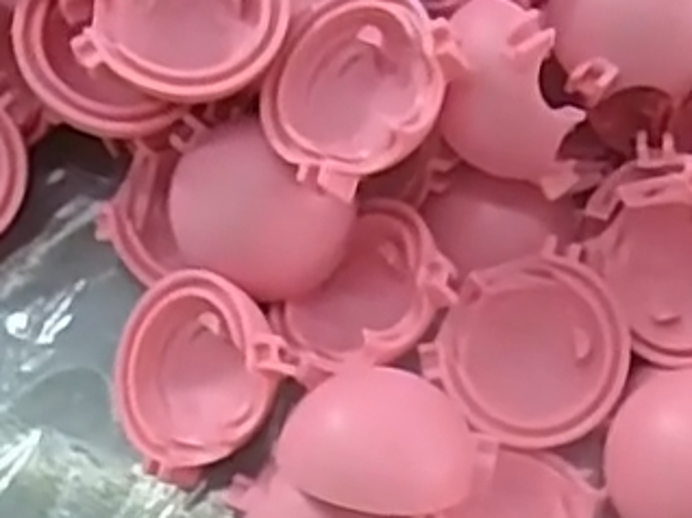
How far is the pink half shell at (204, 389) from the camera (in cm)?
19.7
